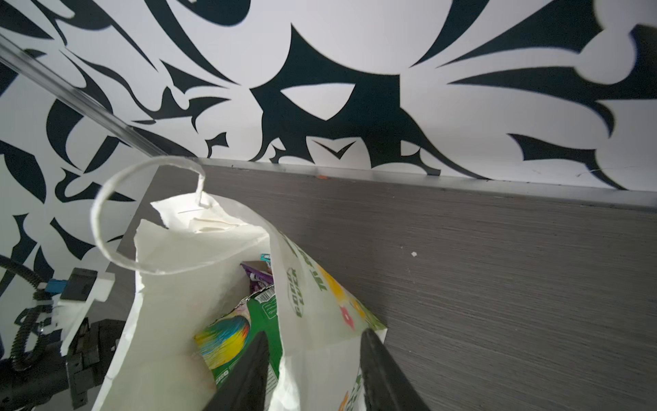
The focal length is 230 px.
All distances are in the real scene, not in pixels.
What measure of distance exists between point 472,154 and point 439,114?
0.093m

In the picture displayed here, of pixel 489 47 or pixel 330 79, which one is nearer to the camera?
pixel 489 47

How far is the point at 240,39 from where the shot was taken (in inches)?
11.74

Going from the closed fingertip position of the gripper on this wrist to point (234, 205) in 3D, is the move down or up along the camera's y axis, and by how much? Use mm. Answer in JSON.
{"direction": "up", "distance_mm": 52}

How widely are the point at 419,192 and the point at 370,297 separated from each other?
182 mm

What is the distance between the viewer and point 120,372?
0.182 meters

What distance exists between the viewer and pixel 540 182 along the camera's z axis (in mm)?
346

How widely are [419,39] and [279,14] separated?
0.152 meters

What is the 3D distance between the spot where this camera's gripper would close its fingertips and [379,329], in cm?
25.2

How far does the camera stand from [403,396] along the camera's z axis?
6.0 cm

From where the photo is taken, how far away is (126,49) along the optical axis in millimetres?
371

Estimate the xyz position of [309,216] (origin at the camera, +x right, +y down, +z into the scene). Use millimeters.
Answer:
(-8, 15, 444)

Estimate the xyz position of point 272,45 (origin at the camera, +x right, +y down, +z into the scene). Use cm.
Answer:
(-5.2, -19.2, 29.0)

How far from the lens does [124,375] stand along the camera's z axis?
186mm

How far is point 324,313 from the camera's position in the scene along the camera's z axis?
0.174 metres

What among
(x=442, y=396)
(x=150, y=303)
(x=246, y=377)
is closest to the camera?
(x=246, y=377)

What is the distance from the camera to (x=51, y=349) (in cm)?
28.9

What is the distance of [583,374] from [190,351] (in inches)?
17.21

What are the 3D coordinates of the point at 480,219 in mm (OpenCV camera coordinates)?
(250, 15, 342)

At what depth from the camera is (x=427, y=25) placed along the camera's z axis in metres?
0.223

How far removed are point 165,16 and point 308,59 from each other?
0.633ft

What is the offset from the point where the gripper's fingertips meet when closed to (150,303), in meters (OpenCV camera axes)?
(-0.144, 0.029, 0.110)

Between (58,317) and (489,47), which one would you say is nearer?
(489,47)

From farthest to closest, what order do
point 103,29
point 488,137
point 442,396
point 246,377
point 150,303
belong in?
point 103,29 → point 488,137 → point 442,396 → point 150,303 → point 246,377

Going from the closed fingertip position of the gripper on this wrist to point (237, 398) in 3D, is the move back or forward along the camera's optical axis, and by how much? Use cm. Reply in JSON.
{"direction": "back", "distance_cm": 3.0}

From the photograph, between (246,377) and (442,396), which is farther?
(442,396)

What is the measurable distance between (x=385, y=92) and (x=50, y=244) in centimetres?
79.2
